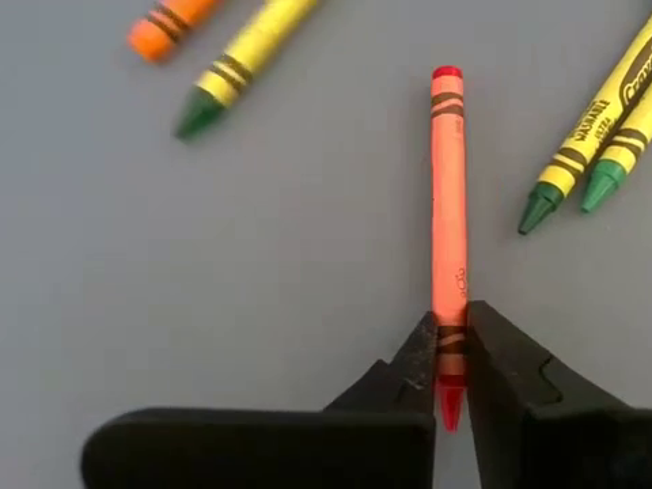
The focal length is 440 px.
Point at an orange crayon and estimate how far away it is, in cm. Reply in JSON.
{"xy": [446, 113], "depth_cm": 10.8}
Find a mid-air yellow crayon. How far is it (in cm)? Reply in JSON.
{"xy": [651, 46], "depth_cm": 11.4}
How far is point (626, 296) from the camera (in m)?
0.106
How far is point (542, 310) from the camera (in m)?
0.105
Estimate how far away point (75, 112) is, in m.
0.117
